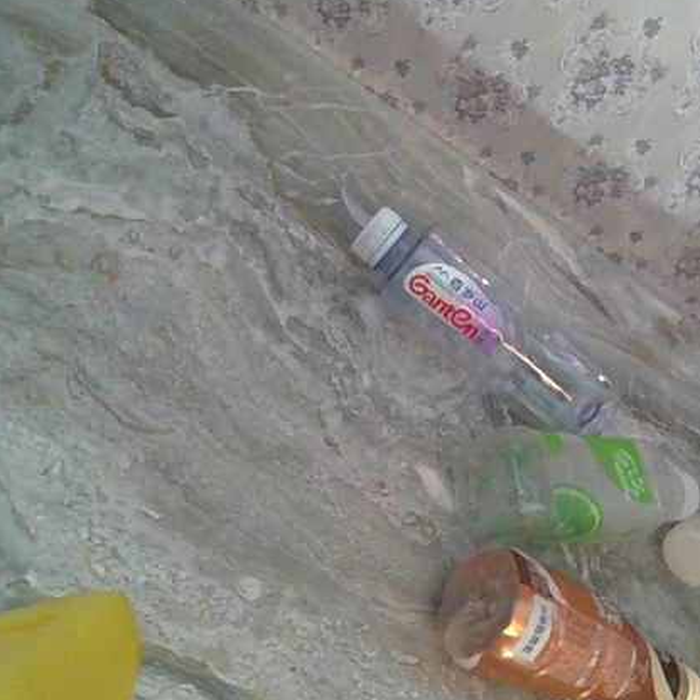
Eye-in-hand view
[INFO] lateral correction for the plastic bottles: right
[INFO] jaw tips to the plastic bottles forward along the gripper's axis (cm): 22
